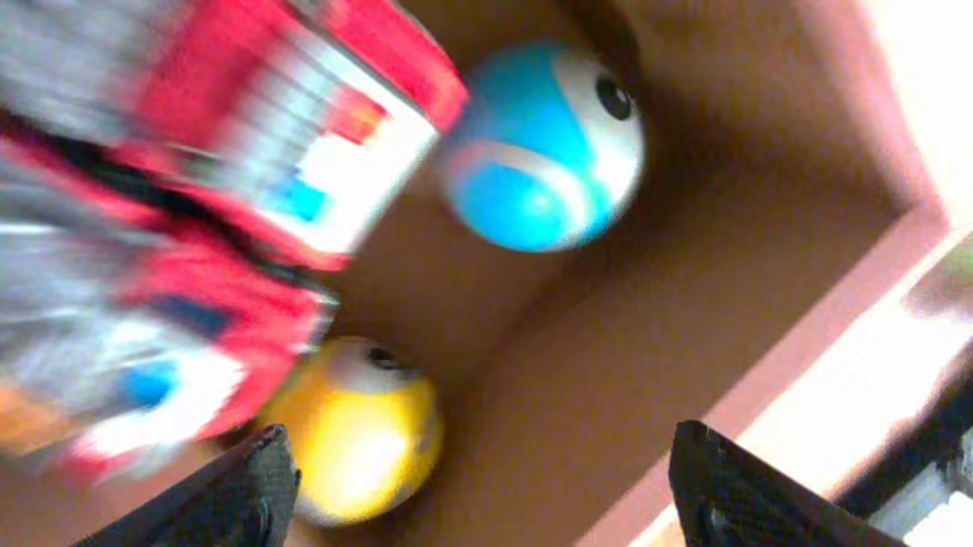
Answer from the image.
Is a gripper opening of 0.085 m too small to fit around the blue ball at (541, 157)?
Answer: no
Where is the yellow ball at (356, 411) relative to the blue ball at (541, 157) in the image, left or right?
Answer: left
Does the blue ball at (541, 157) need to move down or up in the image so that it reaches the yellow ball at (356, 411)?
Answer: down
